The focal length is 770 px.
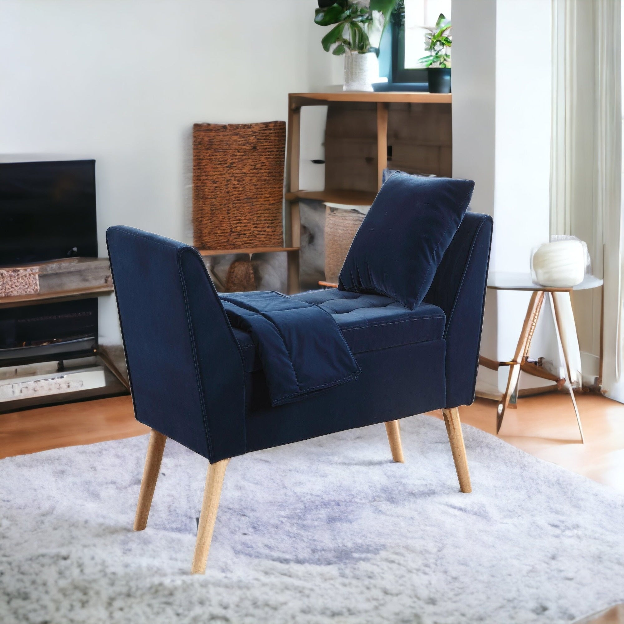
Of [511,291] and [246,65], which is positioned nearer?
[511,291]

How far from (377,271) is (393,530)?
761 millimetres

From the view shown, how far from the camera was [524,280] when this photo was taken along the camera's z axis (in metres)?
2.79

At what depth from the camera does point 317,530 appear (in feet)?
6.93

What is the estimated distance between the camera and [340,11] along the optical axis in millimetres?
3779

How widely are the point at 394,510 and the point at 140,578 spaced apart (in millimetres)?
755

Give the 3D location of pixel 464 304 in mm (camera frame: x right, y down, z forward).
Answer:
(447, -23, 2246)

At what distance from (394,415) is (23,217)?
2.11 metres

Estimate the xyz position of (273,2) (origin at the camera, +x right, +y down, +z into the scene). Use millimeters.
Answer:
(-203, -1630, 4051)

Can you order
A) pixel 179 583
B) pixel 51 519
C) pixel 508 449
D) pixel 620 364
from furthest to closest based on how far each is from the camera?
pixel 620 364 > pixel 508 449 > pixel 51 519 > pixel 179 583

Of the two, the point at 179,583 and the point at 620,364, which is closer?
the point at 179,583

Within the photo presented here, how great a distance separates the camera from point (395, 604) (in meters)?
1.74

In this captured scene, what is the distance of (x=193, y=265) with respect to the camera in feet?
5.76

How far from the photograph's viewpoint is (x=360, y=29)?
381cm

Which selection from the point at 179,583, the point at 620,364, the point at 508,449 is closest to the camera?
the point at 179,583

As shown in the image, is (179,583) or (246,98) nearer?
(179,583)

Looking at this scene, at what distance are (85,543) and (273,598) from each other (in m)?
0.58

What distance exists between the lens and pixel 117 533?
2.10 meters

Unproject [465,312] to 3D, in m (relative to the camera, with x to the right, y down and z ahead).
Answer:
(0.45, 0.00, 2.26)

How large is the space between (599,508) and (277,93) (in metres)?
2.79

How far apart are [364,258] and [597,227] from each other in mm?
1321

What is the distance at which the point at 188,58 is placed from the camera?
153 inches

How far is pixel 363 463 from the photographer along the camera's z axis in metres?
2.58
